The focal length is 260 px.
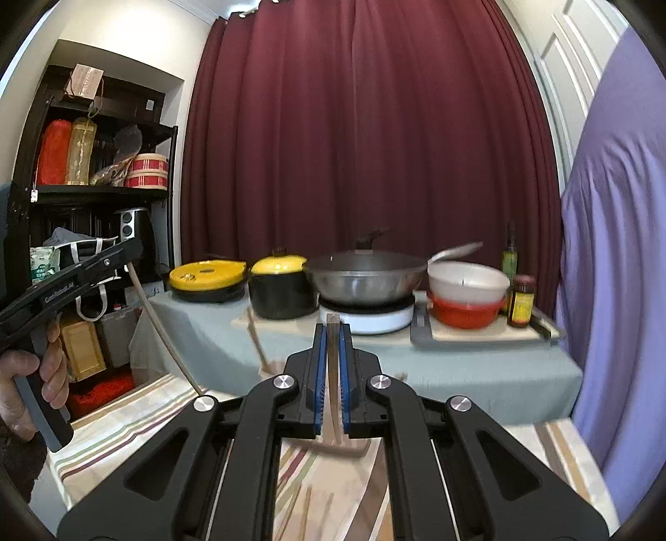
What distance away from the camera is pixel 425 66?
0.776m

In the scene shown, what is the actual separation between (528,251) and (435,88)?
724mm

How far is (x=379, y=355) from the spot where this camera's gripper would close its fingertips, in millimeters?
454

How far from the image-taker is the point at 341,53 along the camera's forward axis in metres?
0.842

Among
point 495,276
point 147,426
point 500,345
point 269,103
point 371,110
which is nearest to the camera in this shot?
point 147,426

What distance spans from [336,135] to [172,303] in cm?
91.7

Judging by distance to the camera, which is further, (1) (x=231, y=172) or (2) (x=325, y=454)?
(1) (x=231, y=172)

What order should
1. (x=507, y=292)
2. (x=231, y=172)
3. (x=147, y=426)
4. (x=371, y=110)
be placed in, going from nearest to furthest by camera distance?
(x=147, y=426) < (x=507, y=292) < (x=371, y=110) < (x=231, y=172)

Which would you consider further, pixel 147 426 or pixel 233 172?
pixel 233 172

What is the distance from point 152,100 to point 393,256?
5.430 ft

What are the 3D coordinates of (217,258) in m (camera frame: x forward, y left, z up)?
(1.165, 0.569, 0.052)

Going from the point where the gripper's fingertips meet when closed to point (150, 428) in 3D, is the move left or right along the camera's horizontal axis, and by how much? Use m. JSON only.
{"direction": "left", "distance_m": 0.375}

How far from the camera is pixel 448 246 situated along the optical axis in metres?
0.913

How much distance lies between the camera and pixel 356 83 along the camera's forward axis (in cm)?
84.8

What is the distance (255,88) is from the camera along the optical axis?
39.56 inches

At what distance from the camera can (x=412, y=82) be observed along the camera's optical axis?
0.811m

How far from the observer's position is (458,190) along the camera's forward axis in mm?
858

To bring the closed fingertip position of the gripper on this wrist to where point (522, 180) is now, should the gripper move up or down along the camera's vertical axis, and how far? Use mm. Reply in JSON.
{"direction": "up", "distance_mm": 342}

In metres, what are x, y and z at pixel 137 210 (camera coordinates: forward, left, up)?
(0.867, 0.870, 0.259)

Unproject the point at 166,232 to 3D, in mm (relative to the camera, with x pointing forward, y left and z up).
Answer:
(1052, 816, 180)

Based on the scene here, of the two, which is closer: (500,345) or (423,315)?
(500,345)

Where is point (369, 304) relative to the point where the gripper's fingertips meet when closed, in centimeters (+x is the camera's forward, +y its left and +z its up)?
(44.1, -7.9, -4.2)

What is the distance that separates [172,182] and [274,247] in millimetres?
632

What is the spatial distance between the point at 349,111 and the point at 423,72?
14.68 inches

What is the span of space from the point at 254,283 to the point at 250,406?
69.3 cm

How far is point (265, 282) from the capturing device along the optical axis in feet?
2.297

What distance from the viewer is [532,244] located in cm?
65.8
